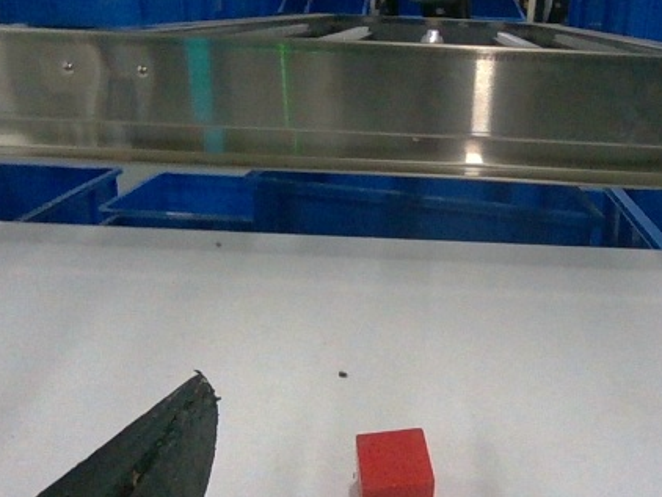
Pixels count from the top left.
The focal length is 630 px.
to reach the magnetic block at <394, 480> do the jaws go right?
No
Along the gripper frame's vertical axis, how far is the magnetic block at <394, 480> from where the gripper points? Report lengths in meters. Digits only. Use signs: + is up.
-0.172
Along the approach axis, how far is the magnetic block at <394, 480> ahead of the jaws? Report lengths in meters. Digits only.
0.129
